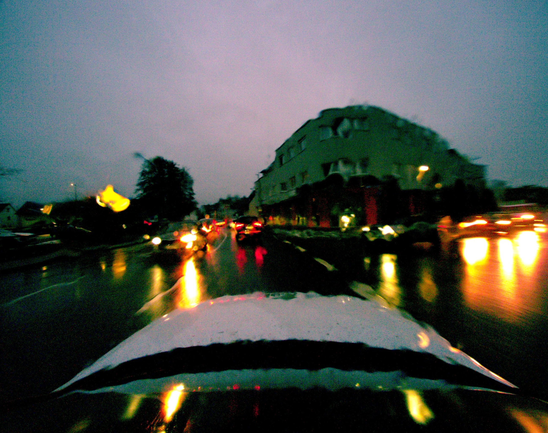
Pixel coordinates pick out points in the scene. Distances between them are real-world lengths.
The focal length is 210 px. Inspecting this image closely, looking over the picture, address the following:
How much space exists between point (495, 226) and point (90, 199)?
140 ft

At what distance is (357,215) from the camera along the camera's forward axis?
62.7 feet

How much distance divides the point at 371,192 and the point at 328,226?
462 centimetres

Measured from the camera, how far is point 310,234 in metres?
14.5

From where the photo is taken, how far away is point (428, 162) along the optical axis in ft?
77.1

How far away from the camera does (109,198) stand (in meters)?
32.5

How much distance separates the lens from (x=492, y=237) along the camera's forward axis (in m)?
14.9

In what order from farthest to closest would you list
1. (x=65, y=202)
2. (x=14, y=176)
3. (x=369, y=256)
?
(x=65, y=202) → (x=14, y=176) → (x=369, y=256)

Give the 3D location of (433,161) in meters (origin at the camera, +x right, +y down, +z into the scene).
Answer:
(18.43, -6.29, 24.21)

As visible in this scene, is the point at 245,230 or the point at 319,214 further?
the point at 319,214

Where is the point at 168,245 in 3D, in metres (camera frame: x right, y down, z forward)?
(-4.53, 1.23, 8.50)

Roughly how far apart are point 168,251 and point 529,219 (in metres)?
28.9

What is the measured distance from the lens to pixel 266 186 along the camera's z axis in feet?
112

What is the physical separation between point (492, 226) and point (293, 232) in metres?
14.5

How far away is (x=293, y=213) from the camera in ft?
80.1

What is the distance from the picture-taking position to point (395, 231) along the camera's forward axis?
29.2 ft

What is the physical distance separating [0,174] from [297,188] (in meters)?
23.0

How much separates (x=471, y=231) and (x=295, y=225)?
15.5 meters

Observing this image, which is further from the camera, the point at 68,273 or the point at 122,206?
the point at 122,206

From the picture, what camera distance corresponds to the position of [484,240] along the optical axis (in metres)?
15.2

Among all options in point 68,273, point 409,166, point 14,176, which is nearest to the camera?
point 68,273

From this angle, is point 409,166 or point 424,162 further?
point 424,162

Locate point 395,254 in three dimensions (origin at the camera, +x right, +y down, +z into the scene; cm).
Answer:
(503, 164, 875)
